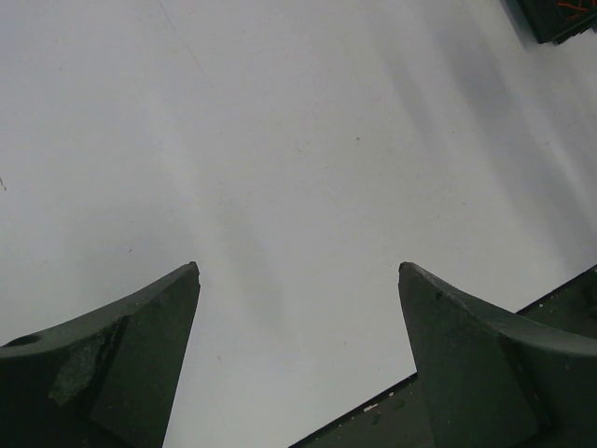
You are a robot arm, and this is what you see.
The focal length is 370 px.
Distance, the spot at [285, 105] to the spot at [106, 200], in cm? I'd say 19.8 centimetres.
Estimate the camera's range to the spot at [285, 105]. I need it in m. The spot at [285, 105] sits about 0.385 metres away.
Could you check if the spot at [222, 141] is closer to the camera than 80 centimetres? Yes.
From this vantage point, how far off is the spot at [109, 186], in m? 0.325 metres.
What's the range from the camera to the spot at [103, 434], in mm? The spot at [103, 434] sits about 79 millimetres away.
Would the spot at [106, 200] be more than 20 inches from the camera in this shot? No.
